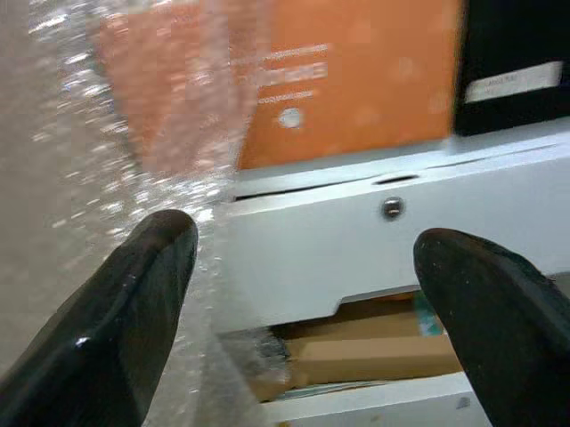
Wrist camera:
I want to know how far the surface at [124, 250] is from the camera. Around 7.3 centimetres.
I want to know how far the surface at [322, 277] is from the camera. Around 36.2 centimetres.
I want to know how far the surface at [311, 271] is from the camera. Around 35.8 centimetres.
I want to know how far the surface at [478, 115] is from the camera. Around 29.5 centimetres.
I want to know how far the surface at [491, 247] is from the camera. Around 7.7 centimetres.
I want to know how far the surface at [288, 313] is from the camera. Around 38.5 centimetres.
